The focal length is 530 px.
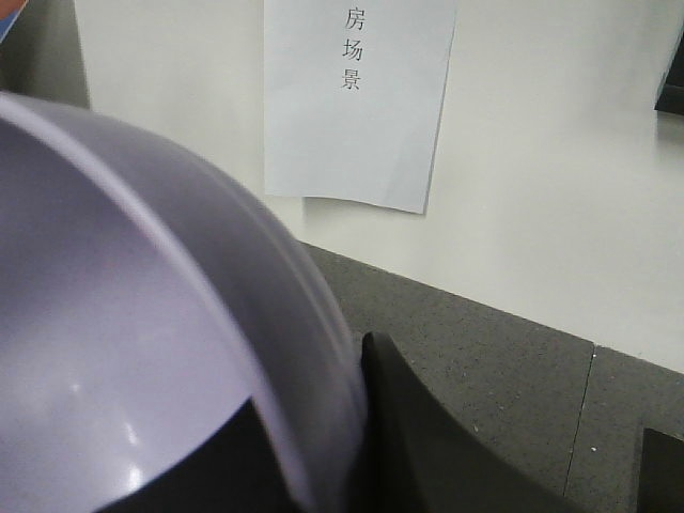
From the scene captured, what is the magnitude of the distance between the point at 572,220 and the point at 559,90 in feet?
0.472

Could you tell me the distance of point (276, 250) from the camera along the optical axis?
0.289 feet

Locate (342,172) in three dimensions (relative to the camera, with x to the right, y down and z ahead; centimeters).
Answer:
(0.0, -8.3, 67.5)

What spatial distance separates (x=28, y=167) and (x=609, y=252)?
59.1cm

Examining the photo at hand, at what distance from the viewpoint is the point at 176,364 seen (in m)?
0.153

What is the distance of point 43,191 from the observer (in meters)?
0.124

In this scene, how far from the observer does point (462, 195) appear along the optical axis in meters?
0.635

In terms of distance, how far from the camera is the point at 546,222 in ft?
1.973

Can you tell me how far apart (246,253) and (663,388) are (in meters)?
0.645

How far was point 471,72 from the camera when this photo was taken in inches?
22.14

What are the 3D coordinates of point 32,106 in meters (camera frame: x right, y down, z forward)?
(-0.042, -0.018, 0.073)

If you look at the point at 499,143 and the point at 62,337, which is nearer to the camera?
the point at 62,337

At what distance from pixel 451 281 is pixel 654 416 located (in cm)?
26.5

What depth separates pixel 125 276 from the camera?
5.70 inches

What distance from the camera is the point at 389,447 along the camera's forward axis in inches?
3.09

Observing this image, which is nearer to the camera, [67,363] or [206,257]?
[206,257]

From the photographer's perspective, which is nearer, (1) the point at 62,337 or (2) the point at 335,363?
(2) the point at 335,363

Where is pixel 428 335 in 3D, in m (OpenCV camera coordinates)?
(0.104, 0.118, 0.645)

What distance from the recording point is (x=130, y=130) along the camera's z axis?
0.289ft

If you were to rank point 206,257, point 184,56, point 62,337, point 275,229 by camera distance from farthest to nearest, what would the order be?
point 184,56
point 62,337
point 275,229
point 206,257

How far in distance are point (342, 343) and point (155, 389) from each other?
0.085 meters

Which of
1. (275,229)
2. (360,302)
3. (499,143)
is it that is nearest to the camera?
(275,229)

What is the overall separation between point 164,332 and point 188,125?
0.704 meters
